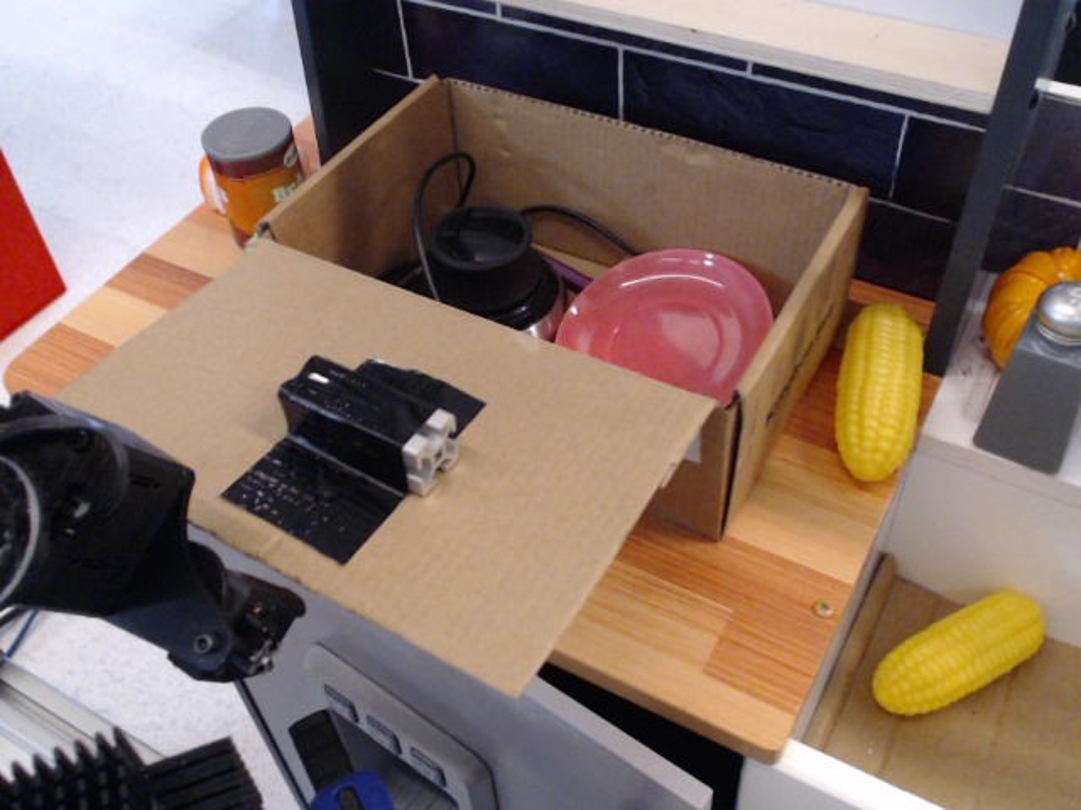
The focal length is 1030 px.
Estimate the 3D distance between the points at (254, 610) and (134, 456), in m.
0.059
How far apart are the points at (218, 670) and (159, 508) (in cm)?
5.0
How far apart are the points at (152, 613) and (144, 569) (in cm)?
1.3
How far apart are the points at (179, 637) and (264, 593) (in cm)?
3.1
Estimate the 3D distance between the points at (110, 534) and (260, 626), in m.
0.054
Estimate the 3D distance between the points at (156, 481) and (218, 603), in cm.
3.9
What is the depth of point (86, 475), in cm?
25.2
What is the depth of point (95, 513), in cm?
26.1
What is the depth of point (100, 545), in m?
0.267
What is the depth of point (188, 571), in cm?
27.7
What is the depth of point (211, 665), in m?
0.287
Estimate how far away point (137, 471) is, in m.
0.267
